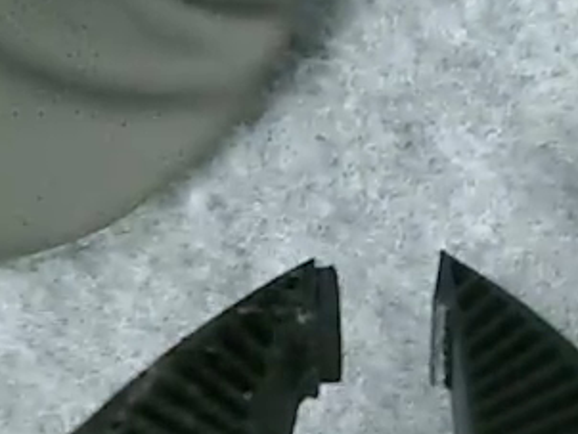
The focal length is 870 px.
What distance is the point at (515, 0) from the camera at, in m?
about 0.144 m
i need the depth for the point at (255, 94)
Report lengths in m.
about 0.159 m
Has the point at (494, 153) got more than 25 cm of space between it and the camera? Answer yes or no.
no
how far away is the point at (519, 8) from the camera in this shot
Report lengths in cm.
about 14.5 cm
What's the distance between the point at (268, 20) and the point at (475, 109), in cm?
about 4.0 cm
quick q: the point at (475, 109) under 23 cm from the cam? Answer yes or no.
yes
